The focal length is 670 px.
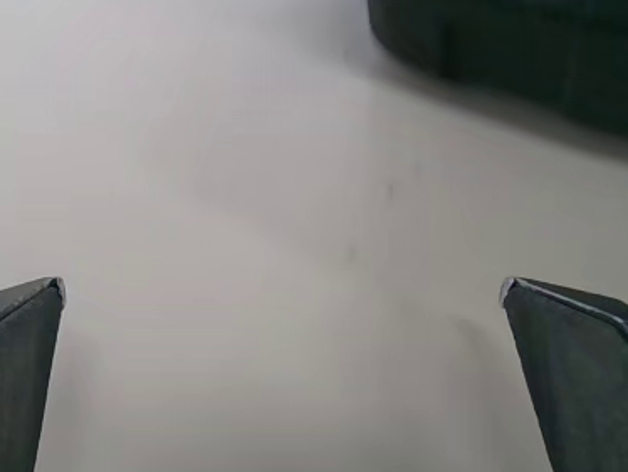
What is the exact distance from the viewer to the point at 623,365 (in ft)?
0.253

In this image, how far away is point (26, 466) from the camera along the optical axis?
0.260ft

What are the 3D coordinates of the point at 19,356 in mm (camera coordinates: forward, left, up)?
(78, 36, -15)

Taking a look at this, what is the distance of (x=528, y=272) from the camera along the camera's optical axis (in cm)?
12.1

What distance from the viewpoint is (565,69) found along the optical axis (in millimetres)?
146

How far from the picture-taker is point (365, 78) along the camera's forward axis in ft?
0.541

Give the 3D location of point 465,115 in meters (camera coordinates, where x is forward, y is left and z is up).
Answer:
(0.156, -0.034, 0.027)

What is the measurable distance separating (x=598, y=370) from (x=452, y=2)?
92mm

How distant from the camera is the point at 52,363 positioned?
8.9 cm

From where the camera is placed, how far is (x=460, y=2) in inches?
5.75

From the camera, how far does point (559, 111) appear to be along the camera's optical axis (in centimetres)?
15.5

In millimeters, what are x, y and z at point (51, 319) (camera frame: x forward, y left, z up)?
(90, 37, -12)

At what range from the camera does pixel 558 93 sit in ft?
0.494
